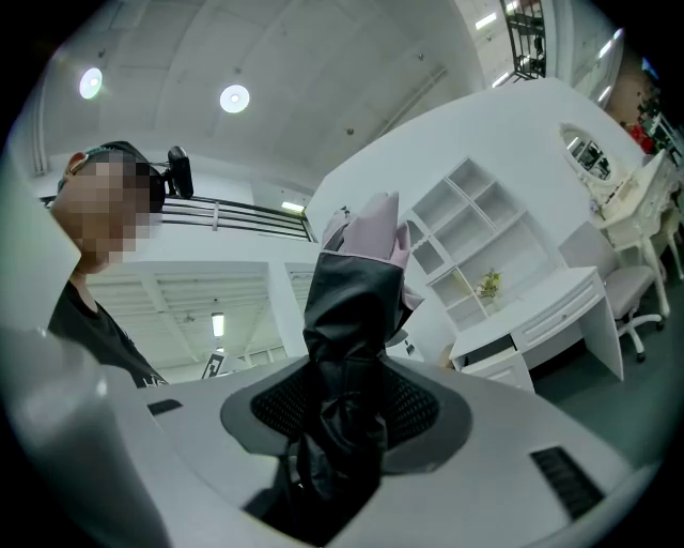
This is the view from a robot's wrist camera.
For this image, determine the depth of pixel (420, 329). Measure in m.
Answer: 1.865 meters
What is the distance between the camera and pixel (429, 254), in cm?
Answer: 161.1 centimeters
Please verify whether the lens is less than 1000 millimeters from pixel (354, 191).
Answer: no
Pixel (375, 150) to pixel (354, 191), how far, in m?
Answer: 0.738 meters
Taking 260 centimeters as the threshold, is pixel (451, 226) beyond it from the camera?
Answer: no
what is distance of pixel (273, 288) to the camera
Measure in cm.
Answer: 205.5 centimeters
